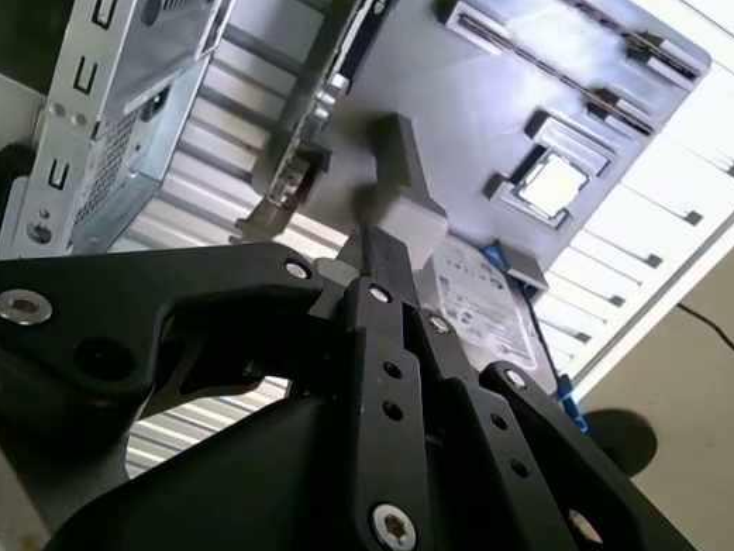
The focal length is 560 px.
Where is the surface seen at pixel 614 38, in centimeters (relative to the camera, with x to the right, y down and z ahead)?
(14.3, -13.7, 32.2)

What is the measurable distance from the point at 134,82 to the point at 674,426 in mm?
1801

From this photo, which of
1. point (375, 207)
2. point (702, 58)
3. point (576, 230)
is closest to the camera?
point (375, 207)

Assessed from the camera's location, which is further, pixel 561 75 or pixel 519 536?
pixel 561 75

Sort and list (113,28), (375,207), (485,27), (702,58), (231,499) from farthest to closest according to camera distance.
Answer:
(702,58)
(485,27)
(375,207)
(113,28)
(231,499)

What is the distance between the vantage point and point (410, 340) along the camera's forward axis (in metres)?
0.123

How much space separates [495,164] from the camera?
14.22 inches

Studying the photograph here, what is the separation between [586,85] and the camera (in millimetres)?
335

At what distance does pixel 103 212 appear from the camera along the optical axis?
0.300 m

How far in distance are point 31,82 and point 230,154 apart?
0.578 ft

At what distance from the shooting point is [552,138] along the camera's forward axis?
34.4 cm

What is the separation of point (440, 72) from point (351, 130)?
0.064 meters

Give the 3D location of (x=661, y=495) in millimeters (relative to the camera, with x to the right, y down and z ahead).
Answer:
(936, 699, 1789)

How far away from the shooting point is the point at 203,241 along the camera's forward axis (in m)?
0.397

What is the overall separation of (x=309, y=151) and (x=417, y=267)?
0.446 feet

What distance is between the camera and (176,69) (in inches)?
9.87

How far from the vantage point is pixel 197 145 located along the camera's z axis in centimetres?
35.9

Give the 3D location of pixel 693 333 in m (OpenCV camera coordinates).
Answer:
(0.842, 0.148, 1.447)

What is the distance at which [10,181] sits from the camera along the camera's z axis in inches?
7.57

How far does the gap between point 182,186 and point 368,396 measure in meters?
0.328

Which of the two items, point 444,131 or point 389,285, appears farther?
point 444,131

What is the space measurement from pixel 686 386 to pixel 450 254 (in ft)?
4.872
